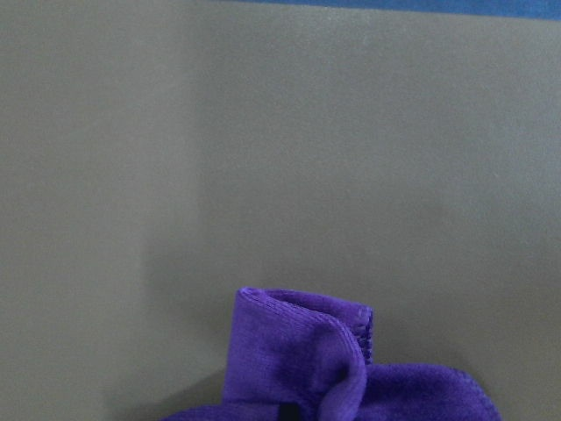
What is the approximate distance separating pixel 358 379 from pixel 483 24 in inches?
6.23

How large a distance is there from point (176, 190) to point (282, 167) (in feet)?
0.162

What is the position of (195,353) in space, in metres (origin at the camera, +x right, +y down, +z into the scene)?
(-0.039, 0.066, 0.185)

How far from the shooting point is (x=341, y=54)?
0.590 ft

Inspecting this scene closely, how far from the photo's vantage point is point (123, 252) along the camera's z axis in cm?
18.6

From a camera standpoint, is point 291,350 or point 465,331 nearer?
point 291,350

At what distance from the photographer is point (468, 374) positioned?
18.0 cm

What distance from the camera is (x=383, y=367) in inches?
6.61

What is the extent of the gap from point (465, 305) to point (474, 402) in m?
0.039

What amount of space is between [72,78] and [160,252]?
0.293 feet

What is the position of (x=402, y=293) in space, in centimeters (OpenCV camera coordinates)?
(5.4, 3.8, 18.1)

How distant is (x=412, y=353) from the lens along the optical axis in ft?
0.594

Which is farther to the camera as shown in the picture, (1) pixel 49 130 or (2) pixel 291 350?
(1) pixel 49 130

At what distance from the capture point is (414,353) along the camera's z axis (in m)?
0.181

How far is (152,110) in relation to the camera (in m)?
0.184

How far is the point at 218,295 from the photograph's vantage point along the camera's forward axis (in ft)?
0.605

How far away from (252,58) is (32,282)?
0.475 feet

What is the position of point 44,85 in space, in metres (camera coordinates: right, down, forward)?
(-0.109, -0.057, 0.186)

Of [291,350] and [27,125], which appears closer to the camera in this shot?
[291,350]

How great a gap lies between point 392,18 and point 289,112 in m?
0.061

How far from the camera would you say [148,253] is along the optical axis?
18.6 cm
